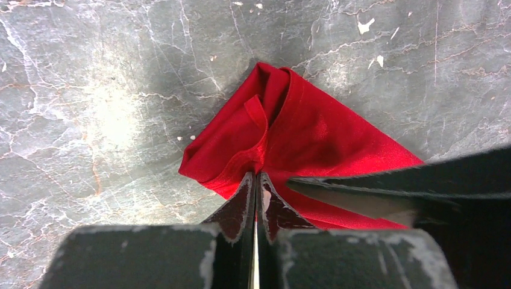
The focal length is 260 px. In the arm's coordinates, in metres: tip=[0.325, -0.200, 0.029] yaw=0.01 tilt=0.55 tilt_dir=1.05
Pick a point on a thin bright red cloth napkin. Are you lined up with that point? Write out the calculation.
Thin bright red cloth napkin: at (282, 130)
Going straight down, the gripper lands at: (247, 163)
Offset right in the image ≈ 0.019 m
Offset up in the image ≈ 0.023 m
Image right, in the arm's axes = (cos(yaw), sin(yaw)) = (cos(0.01), sin(0.01)) = (1.000, 0.010)
Image up, in the arm's axes = (-sin(yaw), cos(yaw)) = (-0.010, 1.000)
Move = offset right × image right + offset up × image up = 0.019 × (1.000, 0.010) + 0.023 × (-0.010, 1.000) = (0.019, 0.023) m
Goal = tip + move = (0.325, -0.200) + (0.019, 0.023) = (0.344, -0.177) m
Length of the move = √(0.019² + 0.023²) = 0.030 m
Lined up (within 0.02 m)? 0.030 ≥ 0.02, so no
